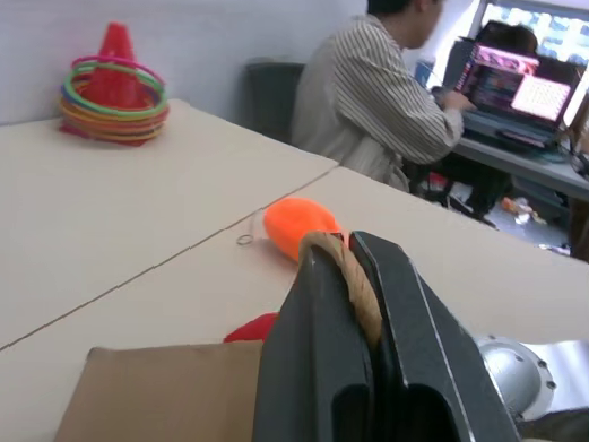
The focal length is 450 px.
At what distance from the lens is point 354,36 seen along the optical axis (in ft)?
3.305

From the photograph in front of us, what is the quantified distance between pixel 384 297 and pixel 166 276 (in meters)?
0.410

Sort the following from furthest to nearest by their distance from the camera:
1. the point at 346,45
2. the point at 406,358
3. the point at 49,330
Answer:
the point at 346,45 → the point at 49,330 → the point at 406,358

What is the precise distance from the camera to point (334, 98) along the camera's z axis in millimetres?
1068

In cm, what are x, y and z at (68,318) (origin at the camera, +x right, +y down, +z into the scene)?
(-19.1, 8.2, 37.5)

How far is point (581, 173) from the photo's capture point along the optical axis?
1087mm

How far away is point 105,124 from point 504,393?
65.0 cm

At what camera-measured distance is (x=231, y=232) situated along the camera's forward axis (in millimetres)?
541

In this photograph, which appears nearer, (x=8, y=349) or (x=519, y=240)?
(x=8, y=349)

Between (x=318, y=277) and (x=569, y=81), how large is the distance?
4.881 feet

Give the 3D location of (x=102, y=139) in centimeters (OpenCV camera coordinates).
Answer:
(-30.3, -12.9, 69.8)

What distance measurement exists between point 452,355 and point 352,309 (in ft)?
0.050

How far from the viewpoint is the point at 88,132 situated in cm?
69.8

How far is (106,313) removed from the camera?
0.388 meters

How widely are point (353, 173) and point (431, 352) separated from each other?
2.427 ft

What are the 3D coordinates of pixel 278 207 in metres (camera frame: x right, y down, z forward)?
(-0.017, -0.015, 0.486)

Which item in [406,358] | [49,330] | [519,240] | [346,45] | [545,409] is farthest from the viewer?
[346,45]

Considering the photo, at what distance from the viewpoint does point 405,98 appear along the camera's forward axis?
0.994 m

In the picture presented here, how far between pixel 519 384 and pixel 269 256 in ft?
1.004

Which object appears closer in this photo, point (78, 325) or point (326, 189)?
point (78, 325)

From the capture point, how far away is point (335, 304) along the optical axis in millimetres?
66

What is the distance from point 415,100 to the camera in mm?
1000

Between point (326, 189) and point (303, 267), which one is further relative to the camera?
point (326, 189)
